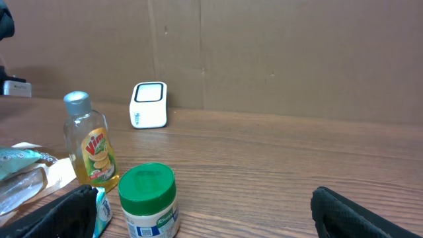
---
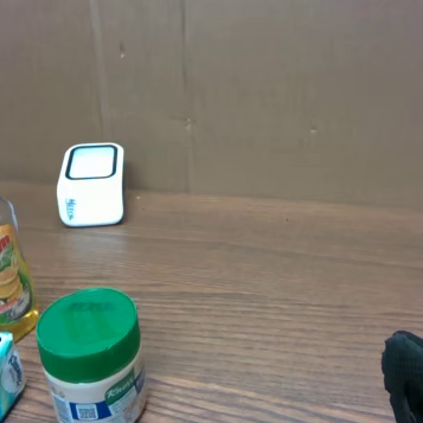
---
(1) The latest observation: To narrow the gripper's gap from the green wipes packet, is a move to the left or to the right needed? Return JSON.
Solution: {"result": "left"}
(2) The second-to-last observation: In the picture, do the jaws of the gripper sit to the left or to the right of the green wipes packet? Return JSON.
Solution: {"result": "right"}
